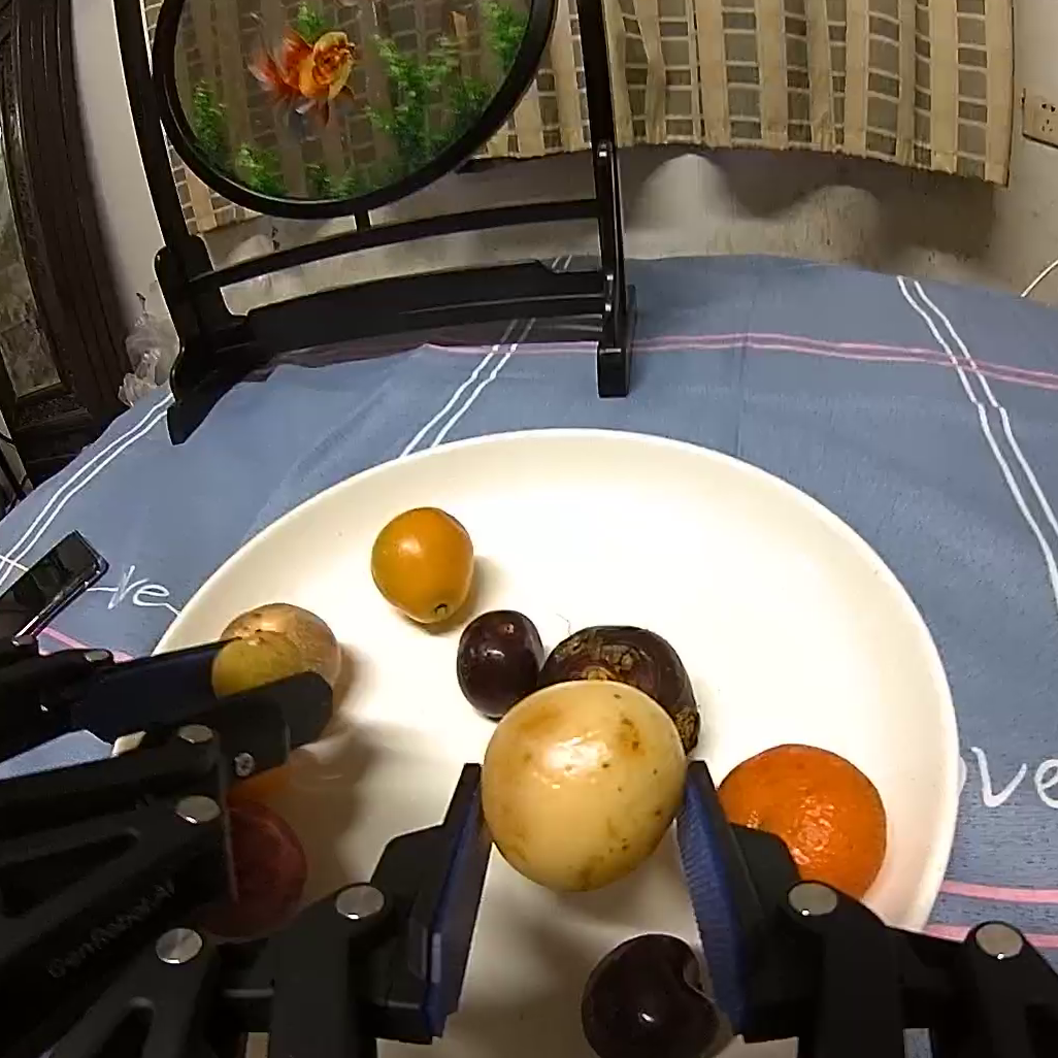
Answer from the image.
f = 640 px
(1) In which direction, left or right, would the white plate near <800, 638> need to slide to be horizontally centred in this wrist-camera image?
Solution: Left.
(2) Horizontally in the photo, is the path from the white plate near <800, 638> to the small red tomato near <267, 857> to the right or to the left?
Solution: Left.
(3) With the pale yellow fruit near <583, 764> as the goal, is the required motion of the small red tomato near <267, 857> to the left or to the right in the image?
Solution: Right.
(4) is the pale yellow fruit near <583, 764> less than 20 mm across
Yes or no?
Solution: No.
(5) which direction does the white plate near <800, 638> need to be dragged to reach the dark brown fruit near <639, 657>, right or left?
Solution: Left.
(6) Look at the dark brown fruit near <639, 657>. Is the pale yellow fruit near <583, 764> farther from the camera than that, or closer?
Solution: Closer.
(7) If a person carried the white plate near <800, 638> to the pale yellow fruit near <583, 764>, would they be moving it farther from the camera or closer to the camera?
Solution: Closer.
(8) Direction in the image for moving the small red tomato near <267, 857> to the dark brown fruit near <639, 657>? Answer up or down.
Solution: Up.
